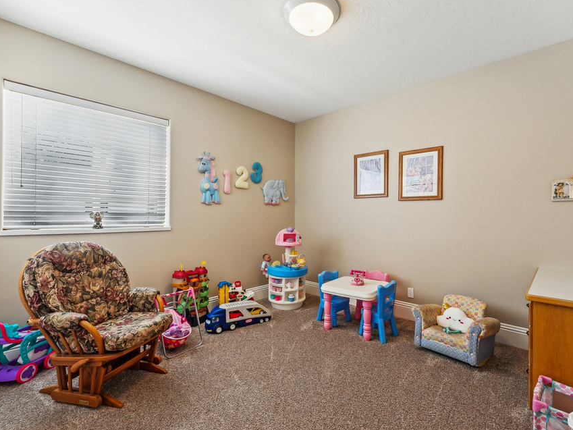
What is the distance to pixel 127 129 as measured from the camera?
10.0 ft

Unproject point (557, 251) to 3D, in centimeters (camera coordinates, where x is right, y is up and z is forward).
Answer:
(232, -31, 232)

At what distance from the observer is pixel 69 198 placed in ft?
8.92

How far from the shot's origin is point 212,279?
11.9 feet

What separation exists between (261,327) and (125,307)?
1347 millimetres

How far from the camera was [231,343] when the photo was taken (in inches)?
108

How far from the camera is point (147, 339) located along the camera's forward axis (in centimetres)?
202

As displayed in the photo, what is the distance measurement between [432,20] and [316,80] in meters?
1.29

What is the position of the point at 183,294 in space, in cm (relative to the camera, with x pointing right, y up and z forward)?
(-107, -85, 313)

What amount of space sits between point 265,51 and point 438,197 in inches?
89.1

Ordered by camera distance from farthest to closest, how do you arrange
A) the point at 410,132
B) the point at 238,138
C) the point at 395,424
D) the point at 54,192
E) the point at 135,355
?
1. the point at 238,138
2. the point at 410,132
3. the point at 54,192
4. the point at 135,355
5. the point at 395,424

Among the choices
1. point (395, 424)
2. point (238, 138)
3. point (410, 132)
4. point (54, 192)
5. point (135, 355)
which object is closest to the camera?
point (395, 424)

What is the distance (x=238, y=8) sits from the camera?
7.00 ft

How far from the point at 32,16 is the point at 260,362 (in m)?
3.20

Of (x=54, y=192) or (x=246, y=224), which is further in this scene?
(x=246, y=224)

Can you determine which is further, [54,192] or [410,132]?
[410,132]

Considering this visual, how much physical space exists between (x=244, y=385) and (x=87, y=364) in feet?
3.24

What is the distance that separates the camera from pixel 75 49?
273cm

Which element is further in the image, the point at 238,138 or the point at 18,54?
the point at 238,138

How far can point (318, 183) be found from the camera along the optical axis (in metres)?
4.30

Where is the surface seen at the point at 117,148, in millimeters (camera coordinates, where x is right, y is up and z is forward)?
(-1655, 654, 2993)

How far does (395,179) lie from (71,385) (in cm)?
343

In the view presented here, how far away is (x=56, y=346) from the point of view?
1.93 meters
